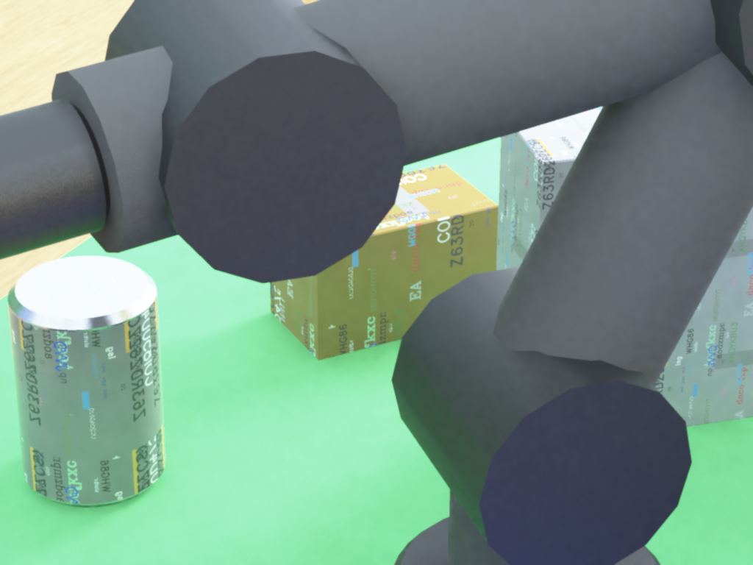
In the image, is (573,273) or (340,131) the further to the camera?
(573,273)

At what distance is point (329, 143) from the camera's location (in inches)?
32.25

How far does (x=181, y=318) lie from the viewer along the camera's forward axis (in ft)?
4.131

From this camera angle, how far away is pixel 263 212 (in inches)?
32.40

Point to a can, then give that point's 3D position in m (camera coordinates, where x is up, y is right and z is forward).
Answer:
(87, 380), at (-0.048, -0.141, 1.046)

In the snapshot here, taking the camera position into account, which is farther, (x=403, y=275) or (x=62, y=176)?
(x=403, y=275)

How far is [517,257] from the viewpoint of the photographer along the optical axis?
1114 mm

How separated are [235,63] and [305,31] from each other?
0.039 m

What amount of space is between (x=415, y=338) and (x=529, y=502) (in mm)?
101

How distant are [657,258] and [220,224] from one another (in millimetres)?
183

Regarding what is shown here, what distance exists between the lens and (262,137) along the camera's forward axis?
808mm

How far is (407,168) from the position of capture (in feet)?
4.739

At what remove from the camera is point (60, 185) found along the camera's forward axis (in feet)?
2.641

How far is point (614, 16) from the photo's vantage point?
831 mm

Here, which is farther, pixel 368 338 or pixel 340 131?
pixel 368 338

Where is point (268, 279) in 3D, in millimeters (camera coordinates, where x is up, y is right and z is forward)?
(1, -42, 838)

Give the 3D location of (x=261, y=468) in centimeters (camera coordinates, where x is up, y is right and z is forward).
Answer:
(-9.8, -6.0, 111.7)

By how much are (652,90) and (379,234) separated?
0.356 meters
